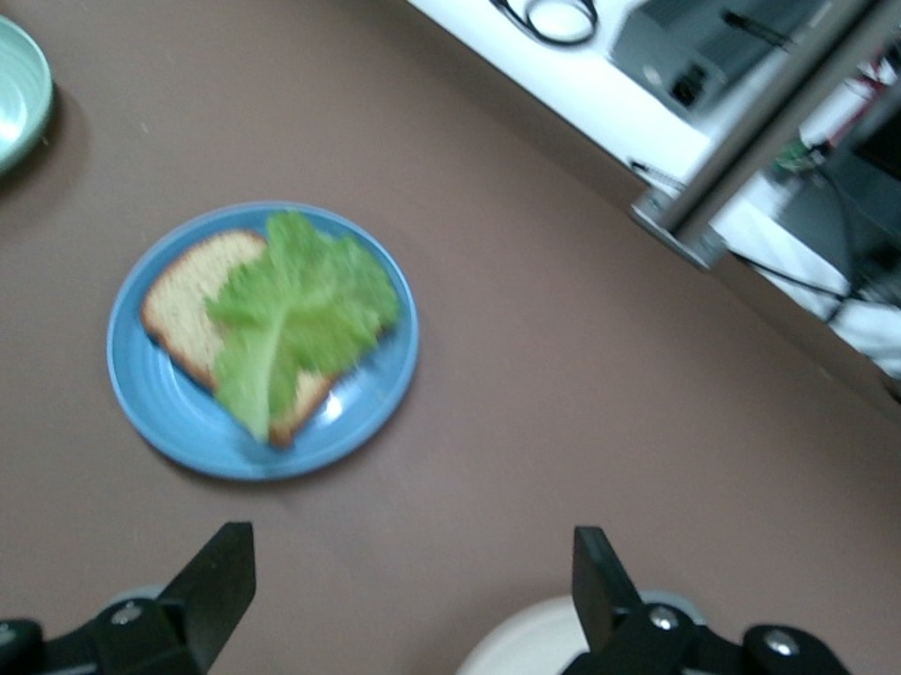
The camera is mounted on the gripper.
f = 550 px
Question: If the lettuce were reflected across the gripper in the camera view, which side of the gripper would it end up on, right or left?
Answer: right

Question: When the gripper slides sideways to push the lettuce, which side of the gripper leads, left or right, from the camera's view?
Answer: left

